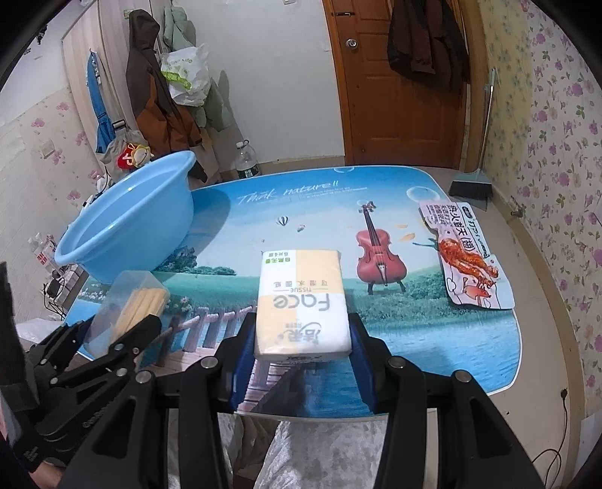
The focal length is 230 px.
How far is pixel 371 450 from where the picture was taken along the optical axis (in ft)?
0.415

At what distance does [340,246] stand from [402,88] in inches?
58.47

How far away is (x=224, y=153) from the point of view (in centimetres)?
160.2

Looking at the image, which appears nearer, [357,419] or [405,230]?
[357,419]

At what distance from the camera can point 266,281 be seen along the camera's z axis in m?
0.123

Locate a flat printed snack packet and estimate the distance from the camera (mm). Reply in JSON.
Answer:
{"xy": [467, 256], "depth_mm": 181}

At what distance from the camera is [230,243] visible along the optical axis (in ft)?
0.870

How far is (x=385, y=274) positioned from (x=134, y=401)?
0.655 ft

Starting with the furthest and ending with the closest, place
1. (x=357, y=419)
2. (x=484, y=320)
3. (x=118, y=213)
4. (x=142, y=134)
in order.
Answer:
1. (x=142, y=134)
2. (x=118, y=213)
3. (x=484, y=320)
4. (x=357, y=419)

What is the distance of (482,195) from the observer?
1.044 metres

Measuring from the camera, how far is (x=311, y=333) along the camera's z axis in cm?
10.3

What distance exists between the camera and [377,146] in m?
1.415

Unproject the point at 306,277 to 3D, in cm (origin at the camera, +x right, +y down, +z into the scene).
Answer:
(0.3, 1.1, 12.3)

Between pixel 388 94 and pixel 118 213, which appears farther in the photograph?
pixel 388 94

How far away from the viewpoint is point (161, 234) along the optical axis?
22.8cm

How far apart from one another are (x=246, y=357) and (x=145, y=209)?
7.25 inches

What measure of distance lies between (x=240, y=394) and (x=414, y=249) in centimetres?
20.3

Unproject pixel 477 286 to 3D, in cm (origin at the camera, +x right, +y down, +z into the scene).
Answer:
(15.2, 2.4, 15.5)
